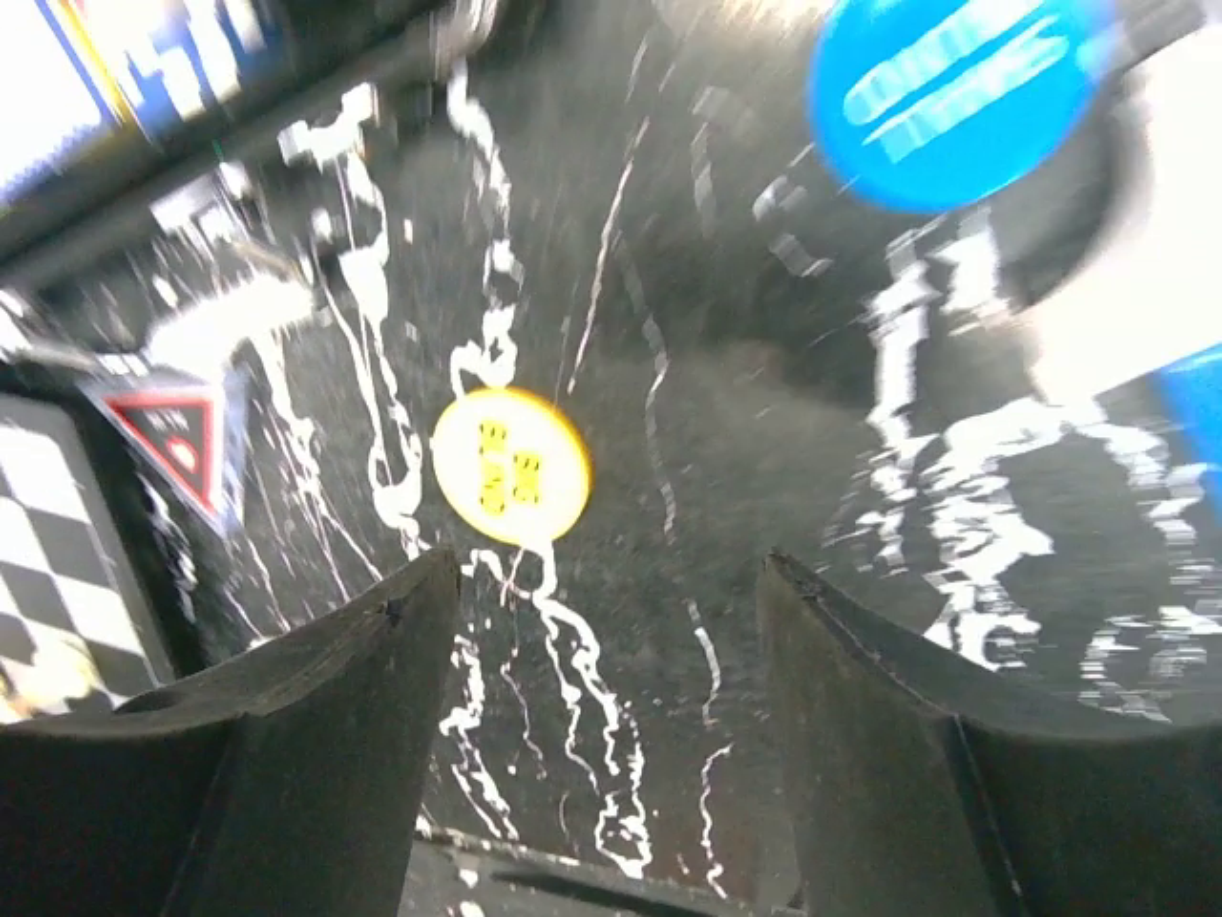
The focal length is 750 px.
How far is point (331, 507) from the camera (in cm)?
26.7
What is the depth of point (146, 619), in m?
0.307
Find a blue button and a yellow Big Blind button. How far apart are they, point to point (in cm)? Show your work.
Blue button: pixel (944, 100), depth ~ 14.6 cm
Yellow Big Blind button: pixel (510, 459), depth ~ 22.7 cm
Gap in the image plane ~ 11.9 cm
Depth gap = 22.7 - 14.6 = 8.1 cm
Straight-line distance = sqrt(gap in the image plane**2 + depth gap**2) = sqrt(11.9**2 + 8.1**2) = 14.4 cm
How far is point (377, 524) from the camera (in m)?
0.263
